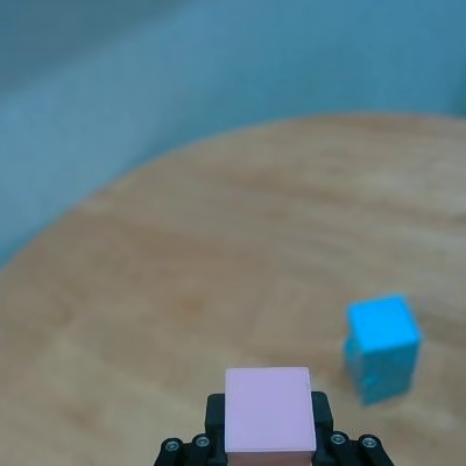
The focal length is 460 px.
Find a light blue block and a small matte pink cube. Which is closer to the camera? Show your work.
Light blue block: pixel (381, 344), depth ≈ 22.7 cm
Small matte pink cube: pixel (270, 431), depth ≈ 14.5 cm
Depths: 14.5 < 22.7
Closer to the camera: small matte pink cube
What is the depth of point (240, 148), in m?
0.468
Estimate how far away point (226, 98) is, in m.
0.539
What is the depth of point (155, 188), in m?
0.452
